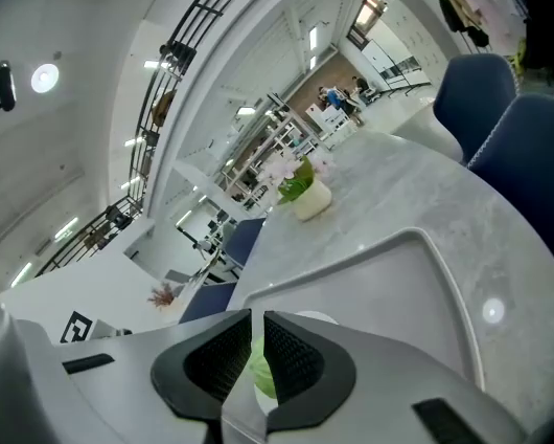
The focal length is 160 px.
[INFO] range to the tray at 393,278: 6.8 inches
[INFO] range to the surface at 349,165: 20.7 inches
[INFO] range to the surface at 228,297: 21.8 inches
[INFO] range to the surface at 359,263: 8.9 inches
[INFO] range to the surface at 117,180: 141.4 inches
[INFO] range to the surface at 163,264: 145.6 inches
